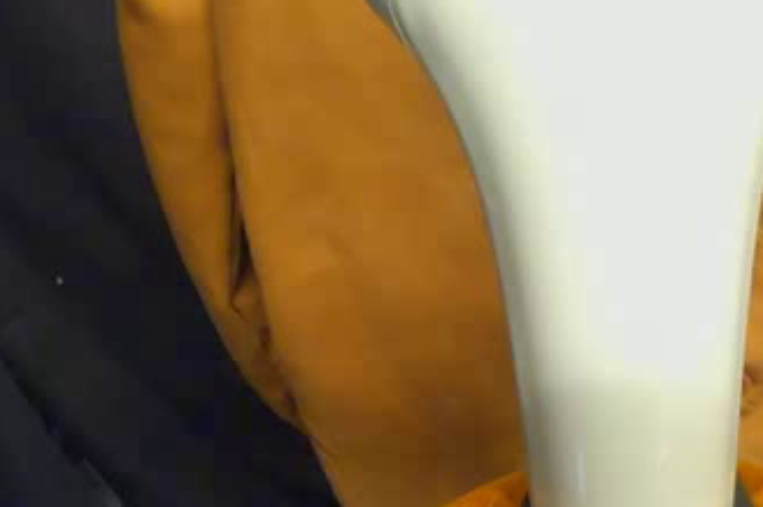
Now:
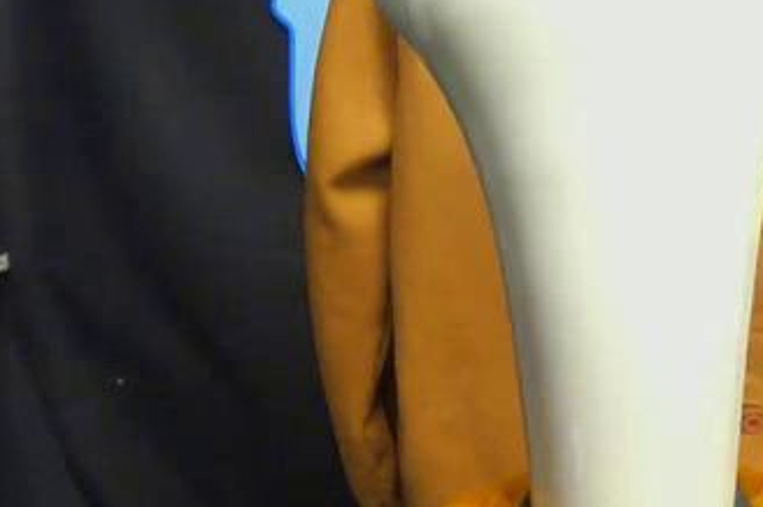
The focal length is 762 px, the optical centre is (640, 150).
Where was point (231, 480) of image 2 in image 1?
[186, 376]
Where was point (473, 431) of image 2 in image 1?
[347, 272]
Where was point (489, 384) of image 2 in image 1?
[364, 219]
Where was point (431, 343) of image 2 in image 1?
[283, 167]
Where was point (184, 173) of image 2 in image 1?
[84, 36]
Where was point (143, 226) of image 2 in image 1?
[51, 104]
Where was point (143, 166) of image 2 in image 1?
[42, 37]
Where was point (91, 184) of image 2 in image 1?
out of view
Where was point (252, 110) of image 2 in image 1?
out of view
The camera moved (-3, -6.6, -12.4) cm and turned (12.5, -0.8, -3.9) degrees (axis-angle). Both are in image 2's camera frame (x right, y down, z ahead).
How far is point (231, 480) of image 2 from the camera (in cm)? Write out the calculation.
In image 1: (186, 376)
Lens distortion: too large to triangulate
Depth ≈ 87.6 cm
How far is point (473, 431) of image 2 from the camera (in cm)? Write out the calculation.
In image 1: (347, 272)
Lens distortion: too large to triangulate
Depth ≈ 42.6 cm
